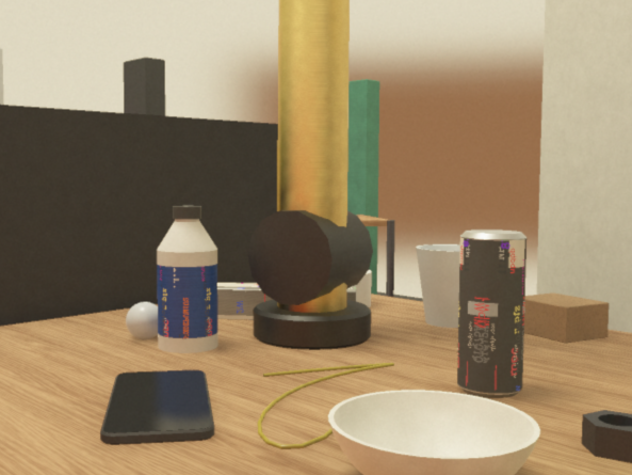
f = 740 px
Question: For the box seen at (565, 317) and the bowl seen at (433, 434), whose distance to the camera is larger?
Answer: the box

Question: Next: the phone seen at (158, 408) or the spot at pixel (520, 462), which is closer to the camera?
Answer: the spot at pixel (520, 462)

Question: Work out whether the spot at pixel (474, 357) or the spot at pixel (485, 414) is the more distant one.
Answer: the spot at pixel (474, 357)

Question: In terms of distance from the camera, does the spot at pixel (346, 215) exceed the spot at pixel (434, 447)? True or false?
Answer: true

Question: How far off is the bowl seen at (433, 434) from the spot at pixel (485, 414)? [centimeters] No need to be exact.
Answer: roughly 4 centimetres

